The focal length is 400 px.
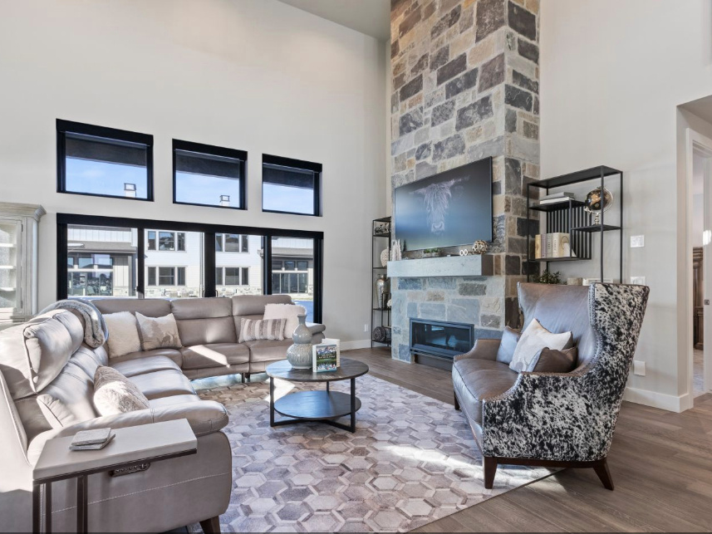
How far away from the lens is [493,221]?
4.30 meters

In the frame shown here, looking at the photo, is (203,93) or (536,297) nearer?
(536,297)

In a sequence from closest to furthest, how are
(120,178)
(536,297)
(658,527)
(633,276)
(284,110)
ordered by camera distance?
(658,527)
(536,297)
(633,276)
(120,178)
(284,110)

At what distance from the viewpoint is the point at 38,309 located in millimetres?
3950

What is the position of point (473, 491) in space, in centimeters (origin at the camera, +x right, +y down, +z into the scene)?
(61, 116, 209)

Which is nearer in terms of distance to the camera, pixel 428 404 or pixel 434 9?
pixel 428 404

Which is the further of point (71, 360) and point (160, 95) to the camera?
point (160, 95)

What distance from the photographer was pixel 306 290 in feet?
19.4

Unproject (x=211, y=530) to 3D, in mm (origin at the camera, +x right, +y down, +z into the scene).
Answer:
(-613, 1113, 1670)

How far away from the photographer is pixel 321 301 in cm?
591

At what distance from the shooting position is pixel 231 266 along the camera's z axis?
5.35 m

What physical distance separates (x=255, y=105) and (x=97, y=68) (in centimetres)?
184

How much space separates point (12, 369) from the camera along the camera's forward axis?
57.1 inches

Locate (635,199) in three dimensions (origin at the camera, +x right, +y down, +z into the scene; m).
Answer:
(2.48, -0.60, 3.63)

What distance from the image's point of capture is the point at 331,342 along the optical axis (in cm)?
306

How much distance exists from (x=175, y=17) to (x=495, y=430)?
565 centimetres

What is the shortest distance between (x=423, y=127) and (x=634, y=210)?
2.62 m

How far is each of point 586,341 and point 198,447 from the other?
208cm

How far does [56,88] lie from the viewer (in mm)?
4189

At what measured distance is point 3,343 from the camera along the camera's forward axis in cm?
147

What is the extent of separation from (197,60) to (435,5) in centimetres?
307

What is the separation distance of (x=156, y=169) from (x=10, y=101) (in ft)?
4.76

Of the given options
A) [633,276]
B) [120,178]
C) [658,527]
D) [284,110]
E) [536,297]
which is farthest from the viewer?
[284,110]
